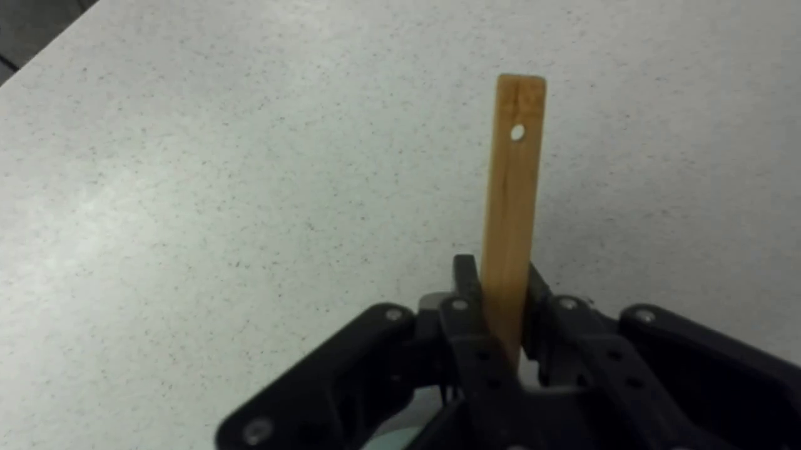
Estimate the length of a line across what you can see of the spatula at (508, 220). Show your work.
Actual span ~ 1.4 cm
Opposite edges: (484, 218), (533, 223)
Apparent span = sqrt((533 - 484)**2 + (223 - 218)**2) = 49 px
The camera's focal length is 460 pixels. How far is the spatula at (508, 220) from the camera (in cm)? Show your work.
Depth = focal length * actual span / apparent span = 460 * 1.4 / 49 = 13.1 cm
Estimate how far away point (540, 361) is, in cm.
13.3
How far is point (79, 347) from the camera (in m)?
0.272
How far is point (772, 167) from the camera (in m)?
0.346
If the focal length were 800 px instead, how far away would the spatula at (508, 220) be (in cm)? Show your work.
Depth = focal length * actual span / apparent span = 800 * 1.4 / 49 = 22.9 cm
